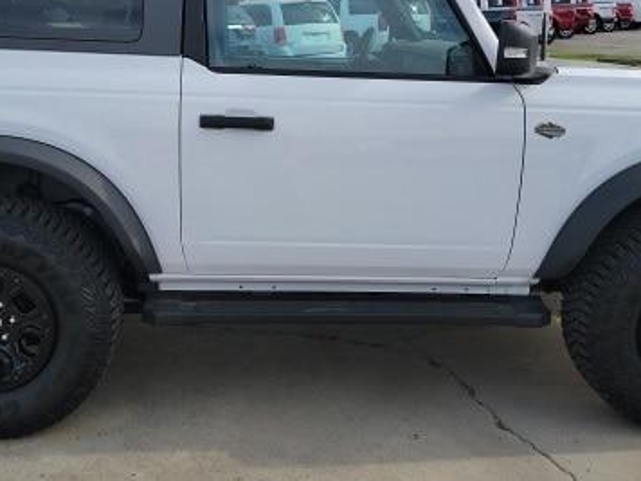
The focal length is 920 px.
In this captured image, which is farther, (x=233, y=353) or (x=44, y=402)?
(x=233, y=353)

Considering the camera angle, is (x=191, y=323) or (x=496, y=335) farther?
(x=496, y=335)

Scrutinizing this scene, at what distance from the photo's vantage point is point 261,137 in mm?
3263

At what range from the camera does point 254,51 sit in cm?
333

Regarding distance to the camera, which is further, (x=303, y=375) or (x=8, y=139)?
(x=303, y=375)

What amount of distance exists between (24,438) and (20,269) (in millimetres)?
643

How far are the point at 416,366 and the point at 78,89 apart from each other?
1.94 m

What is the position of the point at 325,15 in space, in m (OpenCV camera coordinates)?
(0.02, -0.85, 3.44)

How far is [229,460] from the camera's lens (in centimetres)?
334

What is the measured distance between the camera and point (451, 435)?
11.7 ft

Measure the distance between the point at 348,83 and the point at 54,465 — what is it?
5.54ft

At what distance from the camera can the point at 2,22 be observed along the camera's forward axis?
128 inches

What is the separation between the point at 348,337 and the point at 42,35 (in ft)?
6.77

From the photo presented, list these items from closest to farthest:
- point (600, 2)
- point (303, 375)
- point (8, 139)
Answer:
point (8, 139) < point (303, 375) < point (600, 2)

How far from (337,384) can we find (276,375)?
28cm

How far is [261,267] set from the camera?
347 cm

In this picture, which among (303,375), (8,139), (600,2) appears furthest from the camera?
(600,2)

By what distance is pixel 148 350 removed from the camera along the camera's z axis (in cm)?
427

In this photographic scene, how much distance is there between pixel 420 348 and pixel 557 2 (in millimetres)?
35365

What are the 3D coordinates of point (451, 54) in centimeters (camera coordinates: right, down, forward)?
(48, -69, 338)

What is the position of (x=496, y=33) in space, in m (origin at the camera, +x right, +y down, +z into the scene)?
(0.70, -0.82, 3.63)

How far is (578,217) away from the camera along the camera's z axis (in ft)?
11.2

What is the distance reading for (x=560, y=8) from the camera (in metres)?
36.4
